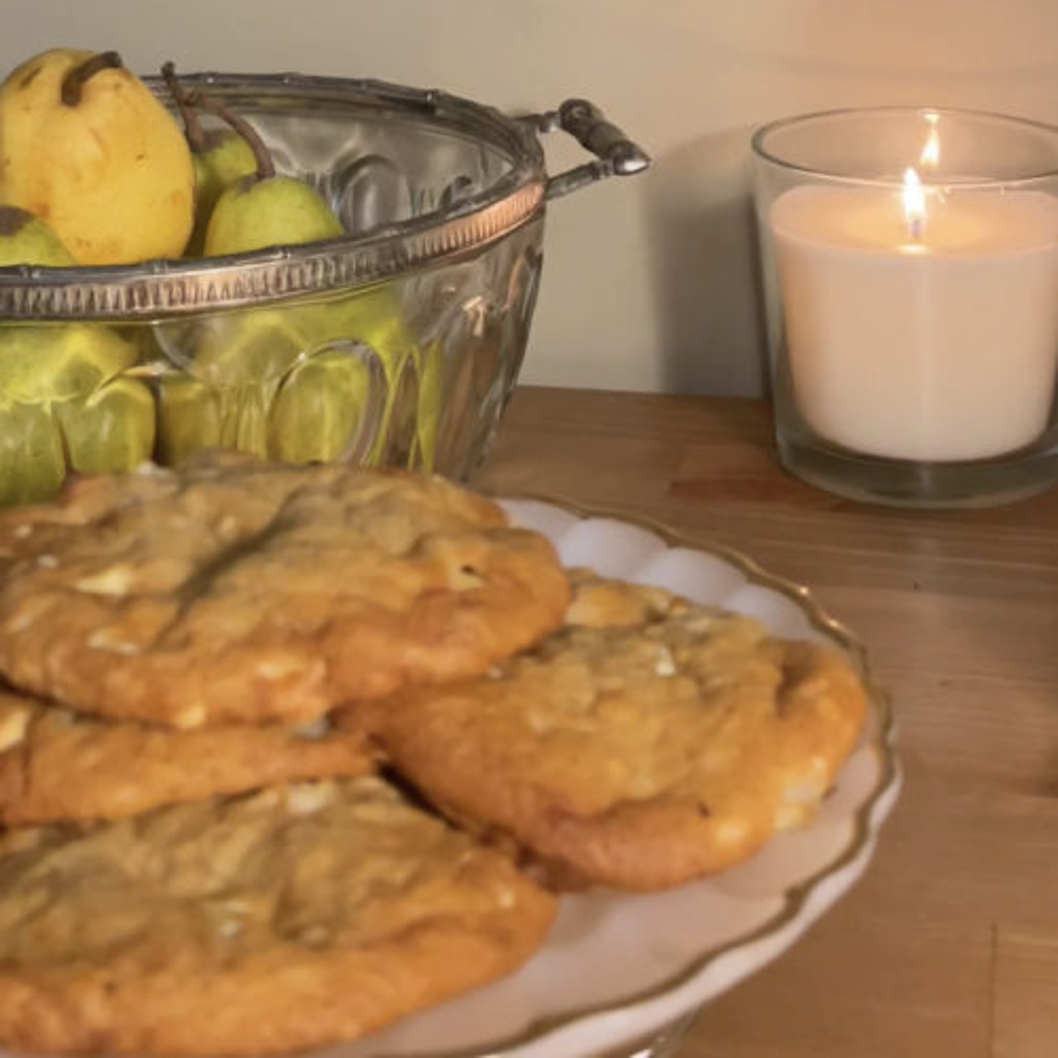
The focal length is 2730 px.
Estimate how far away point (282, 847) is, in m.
0.532
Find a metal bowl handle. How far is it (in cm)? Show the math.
Location: (591, 140)
Opposite edges: (527, 115), (640, 172)
Size in the image = sqrt((640 - 527)^2 + (172 - 115)^2) = 127 px
Physical size ≈ 3.4 cm
Depth = focal length * physical size / size in the image = 2730 * 3.4 / 127 = 73.1 cm
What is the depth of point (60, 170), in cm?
69.6
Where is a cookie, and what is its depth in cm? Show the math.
Location: (633, 739)
Opposite edges: (345, 722), (862, 718)
Size in the image = sqrt((862 - 345)^2 + (722 - 718)^2) = 517 px
Physical size ≈ 10.4 cm
Depth = focal length * physical size / size in the image = 2730 * 10.4 / 517 = 54.9 cm
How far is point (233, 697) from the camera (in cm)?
53.9
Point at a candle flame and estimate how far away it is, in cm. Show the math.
Location: (913, 204)
Opposite edges: (910, 170), (917, 238)
Size in the image = sqrt((917 - 910)^2 + (238 - 170)^2) = 68 px
Physical size ≈ 1.8 cm
Depth = focal length * physical size / size in the image = 2730 * 1.8 / 68 = 72.3 cm
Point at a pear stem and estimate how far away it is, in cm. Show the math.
Location: (185, 111)
Opposite edges: (166, 64), (202, 153)
Size in the image = sqrt((202 - 166)^2 + (153 - 64)^2) = 96 px
Physical size ≈ 2.6 cm
Depth = focal length * physical size / size in the image = 2730 * 2.6 / 96 = 73.9 cm
